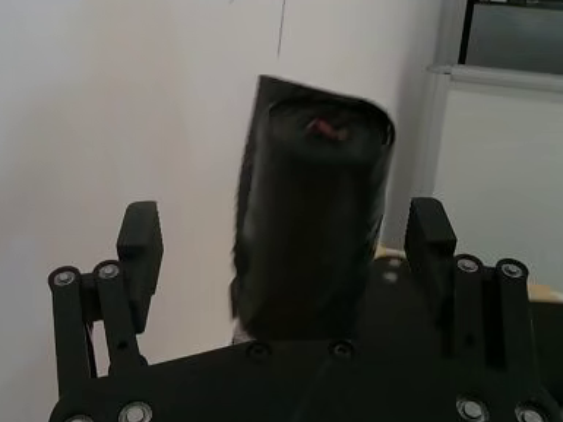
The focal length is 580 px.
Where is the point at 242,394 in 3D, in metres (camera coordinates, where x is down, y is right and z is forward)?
(0.037, -0.008, 0.119)

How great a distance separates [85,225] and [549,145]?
0.87 m

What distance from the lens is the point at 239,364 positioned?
0.13m

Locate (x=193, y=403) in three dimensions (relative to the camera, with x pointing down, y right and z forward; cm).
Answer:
(3.8, -1.8, 11.7)

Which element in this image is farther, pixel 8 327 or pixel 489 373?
pixel 8 327

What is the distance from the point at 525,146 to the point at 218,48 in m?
0.75

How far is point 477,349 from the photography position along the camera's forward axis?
14.8 cm

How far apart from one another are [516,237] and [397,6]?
1.504 ft

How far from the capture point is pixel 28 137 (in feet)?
0.77

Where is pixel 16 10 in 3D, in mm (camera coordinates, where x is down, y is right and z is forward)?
(-78, -103, 216)

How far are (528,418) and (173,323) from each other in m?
0.30

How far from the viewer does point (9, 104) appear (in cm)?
22.1

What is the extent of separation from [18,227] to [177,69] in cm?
13.9

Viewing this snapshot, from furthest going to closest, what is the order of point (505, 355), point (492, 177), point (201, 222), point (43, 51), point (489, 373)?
point (492, 177) → point (201, 222) → point (43, 51) → point (505, 355) → point (489, 373)

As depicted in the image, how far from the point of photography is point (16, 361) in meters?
0.25

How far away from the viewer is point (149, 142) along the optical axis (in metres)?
0.32

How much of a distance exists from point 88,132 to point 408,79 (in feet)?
2.84

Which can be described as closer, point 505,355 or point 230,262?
point 505,355

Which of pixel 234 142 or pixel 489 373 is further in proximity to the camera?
pixel 234 142

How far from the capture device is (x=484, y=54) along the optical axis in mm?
1361

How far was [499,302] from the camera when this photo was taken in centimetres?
15.4

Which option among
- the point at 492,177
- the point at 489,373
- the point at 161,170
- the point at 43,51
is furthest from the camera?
the point at 492,177

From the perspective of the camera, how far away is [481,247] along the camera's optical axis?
1.04m
